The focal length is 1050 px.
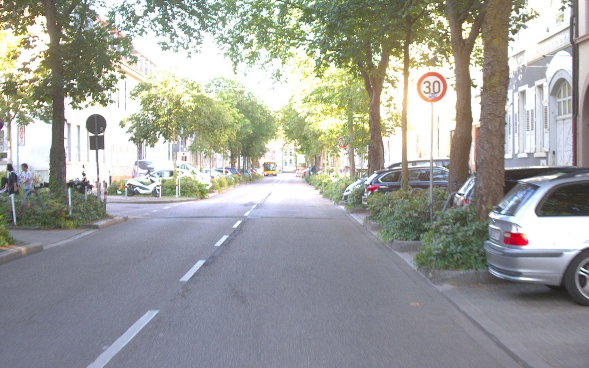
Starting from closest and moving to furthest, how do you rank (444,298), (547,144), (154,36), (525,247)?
(525,247) < (444,298) < (154,36) < (547,144)

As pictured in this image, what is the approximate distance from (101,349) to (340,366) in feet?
6.78

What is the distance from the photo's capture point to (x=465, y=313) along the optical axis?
11.7m

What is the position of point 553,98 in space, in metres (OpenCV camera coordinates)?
(8.64, -2.68, 34.72)

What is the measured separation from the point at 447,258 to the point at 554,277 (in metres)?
2.92

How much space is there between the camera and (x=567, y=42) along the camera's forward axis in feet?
109

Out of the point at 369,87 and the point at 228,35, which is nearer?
the point at 228,35

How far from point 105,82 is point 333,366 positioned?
20.1 m

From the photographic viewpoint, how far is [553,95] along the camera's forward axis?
34.8 metres

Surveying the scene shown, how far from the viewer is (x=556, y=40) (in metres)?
34.6

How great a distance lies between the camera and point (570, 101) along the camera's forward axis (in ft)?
111

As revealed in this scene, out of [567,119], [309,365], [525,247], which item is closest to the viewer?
[309,365]

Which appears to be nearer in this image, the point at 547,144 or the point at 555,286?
the point at 555,286

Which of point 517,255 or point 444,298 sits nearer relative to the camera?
point 517,255

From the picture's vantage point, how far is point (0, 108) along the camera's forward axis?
4697 cm

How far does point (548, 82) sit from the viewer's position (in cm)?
3586

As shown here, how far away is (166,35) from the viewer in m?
30.9

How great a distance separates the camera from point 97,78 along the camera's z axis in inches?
1107

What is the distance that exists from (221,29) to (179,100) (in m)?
23.4

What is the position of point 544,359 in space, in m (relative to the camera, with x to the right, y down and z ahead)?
(2.10, 1.48, 8.73)

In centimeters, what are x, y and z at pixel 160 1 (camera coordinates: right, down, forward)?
(-351, -471, 2790)

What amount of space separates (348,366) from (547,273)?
349 cm

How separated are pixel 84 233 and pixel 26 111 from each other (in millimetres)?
24144
